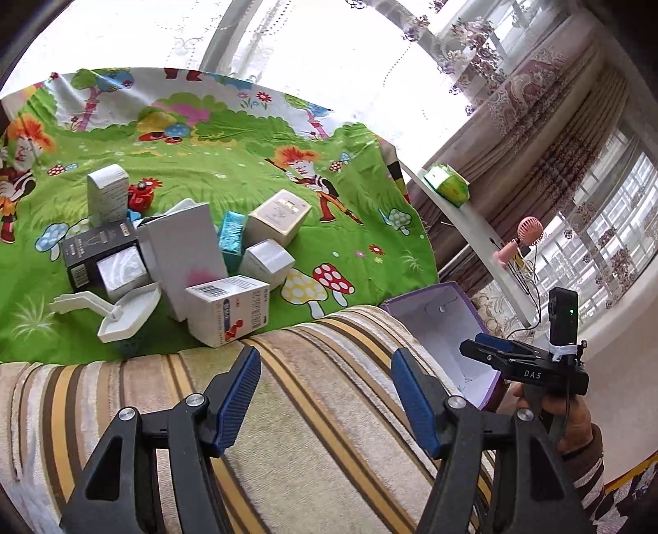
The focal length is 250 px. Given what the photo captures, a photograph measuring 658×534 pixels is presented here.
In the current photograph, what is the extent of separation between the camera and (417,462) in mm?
124

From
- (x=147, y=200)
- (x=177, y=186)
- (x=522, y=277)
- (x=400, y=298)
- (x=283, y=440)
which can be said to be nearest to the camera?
(x=283, y=440)

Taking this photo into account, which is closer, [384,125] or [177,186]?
[177,186]

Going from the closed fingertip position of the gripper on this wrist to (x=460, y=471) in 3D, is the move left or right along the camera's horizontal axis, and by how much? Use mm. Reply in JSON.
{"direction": "right", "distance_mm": 34}

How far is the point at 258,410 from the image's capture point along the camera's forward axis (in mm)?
129

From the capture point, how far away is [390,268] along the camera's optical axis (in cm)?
44.1

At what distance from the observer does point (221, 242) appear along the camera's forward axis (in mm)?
252

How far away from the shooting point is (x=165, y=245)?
0.558 ft

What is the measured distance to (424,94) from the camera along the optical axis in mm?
633

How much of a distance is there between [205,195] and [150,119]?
27.6 cm

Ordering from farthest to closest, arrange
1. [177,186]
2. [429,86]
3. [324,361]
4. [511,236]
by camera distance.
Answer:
[511,236]
[429,86]
[177,186]
[324,361]

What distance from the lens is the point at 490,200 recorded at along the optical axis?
3.567 ft

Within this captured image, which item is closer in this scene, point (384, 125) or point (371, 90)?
point (371, 90)

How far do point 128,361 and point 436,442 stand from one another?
0.191 m

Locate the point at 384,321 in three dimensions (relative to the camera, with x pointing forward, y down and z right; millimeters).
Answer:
(263, 39, 64)

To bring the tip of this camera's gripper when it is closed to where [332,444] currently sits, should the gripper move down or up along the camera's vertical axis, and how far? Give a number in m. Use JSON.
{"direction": "down", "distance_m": 0.056}

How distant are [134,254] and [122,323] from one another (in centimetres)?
7.7

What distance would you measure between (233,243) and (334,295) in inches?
5.74

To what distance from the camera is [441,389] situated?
0.267ft

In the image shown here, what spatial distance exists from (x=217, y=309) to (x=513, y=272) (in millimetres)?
853

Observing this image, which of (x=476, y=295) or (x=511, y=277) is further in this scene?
(x=476, y=295)

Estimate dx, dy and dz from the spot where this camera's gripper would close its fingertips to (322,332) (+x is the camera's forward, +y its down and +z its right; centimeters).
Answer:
(9.1, 0.8, -0.2)

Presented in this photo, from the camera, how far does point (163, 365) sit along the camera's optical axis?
140mm

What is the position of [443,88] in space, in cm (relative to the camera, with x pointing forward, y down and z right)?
(59.9, -67.1, 40.9)

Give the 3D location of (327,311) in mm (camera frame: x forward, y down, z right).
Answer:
(310, 34, 4)

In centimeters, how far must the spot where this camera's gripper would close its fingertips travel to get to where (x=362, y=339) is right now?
9.4

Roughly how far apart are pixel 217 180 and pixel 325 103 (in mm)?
516
